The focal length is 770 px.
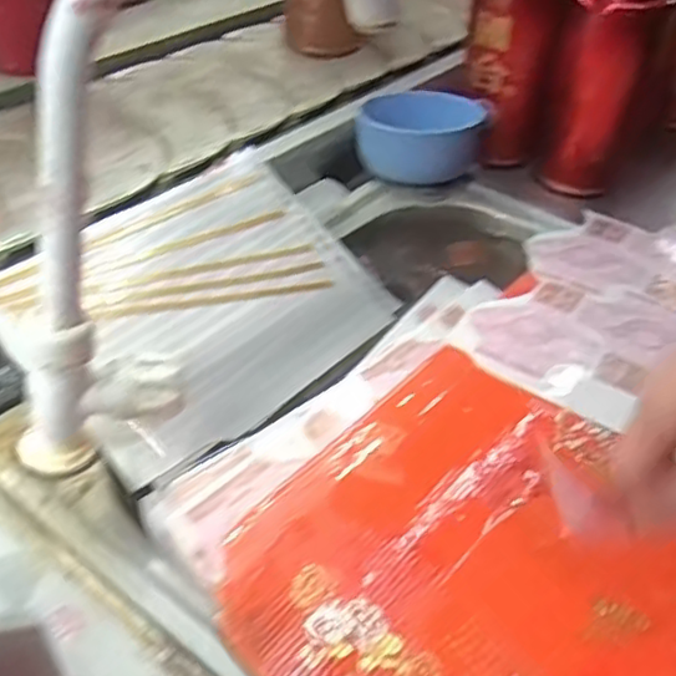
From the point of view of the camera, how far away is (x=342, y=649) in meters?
0.357

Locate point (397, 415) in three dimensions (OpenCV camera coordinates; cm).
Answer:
(3.7, 4.8, 47.2)

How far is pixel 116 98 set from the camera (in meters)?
0.662

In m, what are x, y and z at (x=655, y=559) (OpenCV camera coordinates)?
(0.162, 0.113, 0.390)

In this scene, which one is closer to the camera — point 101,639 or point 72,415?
point 101,639

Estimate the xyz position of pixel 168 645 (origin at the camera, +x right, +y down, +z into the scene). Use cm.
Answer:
(-8.0, 14.6, 36.4)

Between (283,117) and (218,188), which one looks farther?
(283,117)

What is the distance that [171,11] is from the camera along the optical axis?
2.579 feet

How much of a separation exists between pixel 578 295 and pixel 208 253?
0.270m

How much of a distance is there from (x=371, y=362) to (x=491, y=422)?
0.361 feet

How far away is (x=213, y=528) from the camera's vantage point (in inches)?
17.49

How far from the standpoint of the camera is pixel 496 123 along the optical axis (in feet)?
2.209

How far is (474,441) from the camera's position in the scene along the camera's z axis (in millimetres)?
455

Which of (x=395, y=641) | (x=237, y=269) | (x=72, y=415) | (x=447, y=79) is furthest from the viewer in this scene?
(x=447, y=79)

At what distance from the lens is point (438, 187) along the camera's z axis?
2.181 feet

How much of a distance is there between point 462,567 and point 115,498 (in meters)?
0.192

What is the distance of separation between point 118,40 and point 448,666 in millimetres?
670

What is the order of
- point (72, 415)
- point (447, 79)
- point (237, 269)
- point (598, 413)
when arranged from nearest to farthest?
point (72, 415) → point (598, 413) → point (237, 269) → point (447, 79)

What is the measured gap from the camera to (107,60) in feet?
2.464

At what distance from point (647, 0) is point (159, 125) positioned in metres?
0.395

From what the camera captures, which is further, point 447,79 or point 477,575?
point 447,79

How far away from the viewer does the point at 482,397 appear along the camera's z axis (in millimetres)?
483

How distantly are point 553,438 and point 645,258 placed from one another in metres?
0.210
